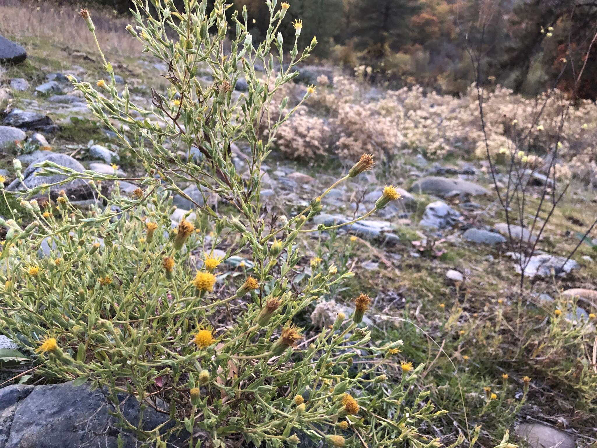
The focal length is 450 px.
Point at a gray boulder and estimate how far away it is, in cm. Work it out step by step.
Position in the image: (68, 187)
Endpoints: (10, 182), (88, 184)
Apparent size = sqrt((88 - 10)**2 + (184 - 182)**2) = 78 px
True size ~ 31.0 cm
Depth = focal length * true size / apparent size = 450 * 31.0 / 78 = 178.8 cm
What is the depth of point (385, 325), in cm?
160.0
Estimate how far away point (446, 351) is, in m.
1.520
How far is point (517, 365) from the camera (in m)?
1.541
